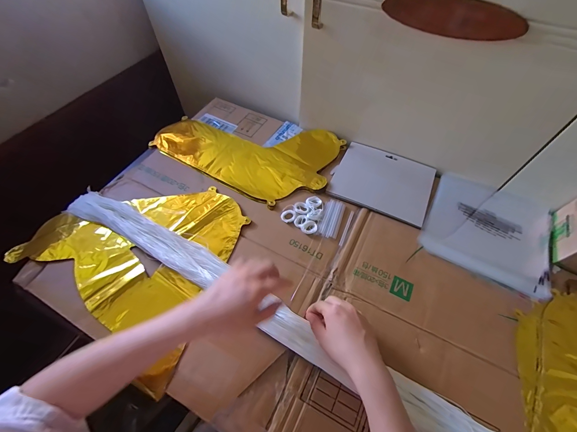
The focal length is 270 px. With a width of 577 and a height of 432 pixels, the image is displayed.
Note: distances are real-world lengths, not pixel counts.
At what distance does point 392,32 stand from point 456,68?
15.8 centimetres

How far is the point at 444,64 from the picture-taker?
0.593 meters

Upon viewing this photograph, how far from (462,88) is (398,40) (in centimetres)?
17.4

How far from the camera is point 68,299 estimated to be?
0.442m

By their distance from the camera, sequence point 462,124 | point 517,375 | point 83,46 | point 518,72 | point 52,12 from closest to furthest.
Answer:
point 517,375 → point 518,72 → point 462,124 → point 52,12 → point 83,46

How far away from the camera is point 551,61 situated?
1.641ft

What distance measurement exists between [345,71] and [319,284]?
1.594 feet

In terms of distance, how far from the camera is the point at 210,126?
667mm

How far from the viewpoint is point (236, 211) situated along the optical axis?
1.718ft

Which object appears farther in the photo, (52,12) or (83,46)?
(83,46)

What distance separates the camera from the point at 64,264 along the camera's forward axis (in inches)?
18.88

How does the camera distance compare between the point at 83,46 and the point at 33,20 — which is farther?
the point at 83,46

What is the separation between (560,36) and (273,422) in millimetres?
788

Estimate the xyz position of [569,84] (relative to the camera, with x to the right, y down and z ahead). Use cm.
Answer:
(50.6, -23.8, 49.2)

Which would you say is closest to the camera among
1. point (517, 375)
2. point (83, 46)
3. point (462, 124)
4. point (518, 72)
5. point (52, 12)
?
point (517, 375)

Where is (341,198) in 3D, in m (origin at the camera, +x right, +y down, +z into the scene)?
(0.108, -0.035, 0.553)

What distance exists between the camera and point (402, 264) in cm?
48.0

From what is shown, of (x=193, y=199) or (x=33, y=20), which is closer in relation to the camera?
(x=193, y=199)

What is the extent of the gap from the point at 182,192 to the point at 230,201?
0.344 ft

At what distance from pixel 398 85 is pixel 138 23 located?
866 millimetres

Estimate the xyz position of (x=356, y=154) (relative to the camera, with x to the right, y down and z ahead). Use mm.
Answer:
(153, -139, 617)

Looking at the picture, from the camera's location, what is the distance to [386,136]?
68.4 centimetres

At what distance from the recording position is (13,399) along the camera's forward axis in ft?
0.909
